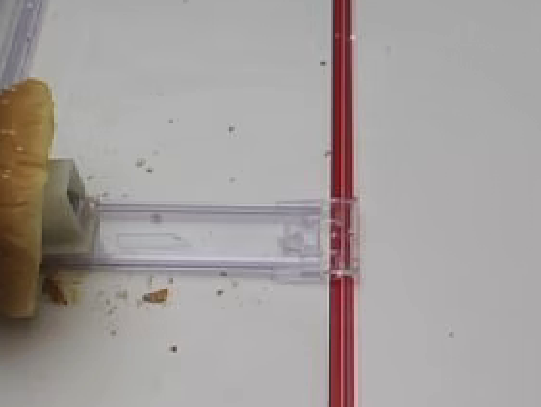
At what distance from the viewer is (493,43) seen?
1.578ft

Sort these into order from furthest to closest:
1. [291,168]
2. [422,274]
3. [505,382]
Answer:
[291,168] → [422,274] → [505,382]

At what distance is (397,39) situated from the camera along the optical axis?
19.07 inches

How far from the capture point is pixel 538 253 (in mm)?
402

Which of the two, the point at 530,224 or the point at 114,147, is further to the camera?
the point at 114,147

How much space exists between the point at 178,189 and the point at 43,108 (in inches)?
3.58

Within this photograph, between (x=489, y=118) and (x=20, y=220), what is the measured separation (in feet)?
0.76

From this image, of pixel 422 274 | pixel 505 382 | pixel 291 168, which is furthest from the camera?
pixel 291 168

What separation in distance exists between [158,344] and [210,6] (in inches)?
7.97

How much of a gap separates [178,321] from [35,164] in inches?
3.58

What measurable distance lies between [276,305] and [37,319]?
0.322ft

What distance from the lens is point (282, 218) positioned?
0.42 m

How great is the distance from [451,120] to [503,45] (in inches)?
2.37

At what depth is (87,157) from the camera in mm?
445

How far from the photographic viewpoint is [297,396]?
1.200 ft

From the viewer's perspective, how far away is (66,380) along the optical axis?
37.4 cm

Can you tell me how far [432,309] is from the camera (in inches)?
15.25

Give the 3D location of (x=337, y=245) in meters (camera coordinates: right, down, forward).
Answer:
(0.029, 0.019, 0.408)

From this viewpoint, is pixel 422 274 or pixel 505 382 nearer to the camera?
pixel 505 382

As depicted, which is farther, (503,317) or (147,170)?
(147,170)

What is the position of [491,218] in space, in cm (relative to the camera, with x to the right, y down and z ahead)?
(9.8, 0.7, 41.4)

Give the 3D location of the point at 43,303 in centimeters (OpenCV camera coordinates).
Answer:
(-9.4, 4.2, 39.6)

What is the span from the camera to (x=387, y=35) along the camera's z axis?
486mm
